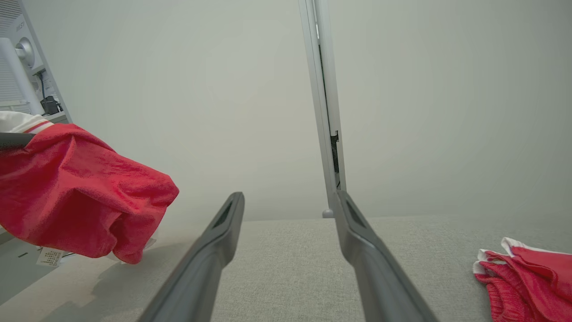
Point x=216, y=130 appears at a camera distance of 29.2 in.
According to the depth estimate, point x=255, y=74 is 25.7 in from the camera.
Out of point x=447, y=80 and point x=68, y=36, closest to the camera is point x=447, y=80.
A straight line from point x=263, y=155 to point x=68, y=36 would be 32.6 in long.
